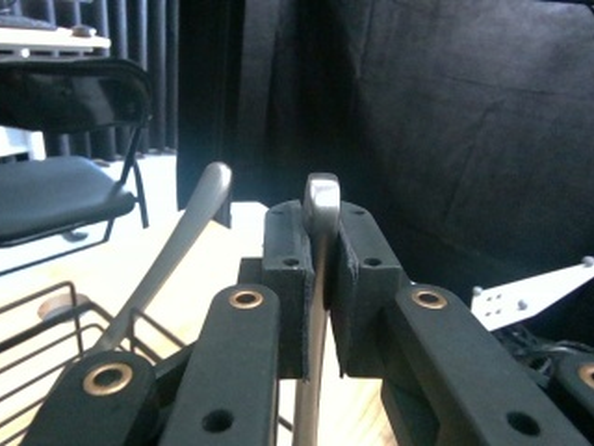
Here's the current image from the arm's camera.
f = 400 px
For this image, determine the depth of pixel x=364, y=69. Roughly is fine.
The camera depth at pixel x=364, y=69 is 48 in.

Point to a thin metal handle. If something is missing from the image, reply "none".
x=320, y=214

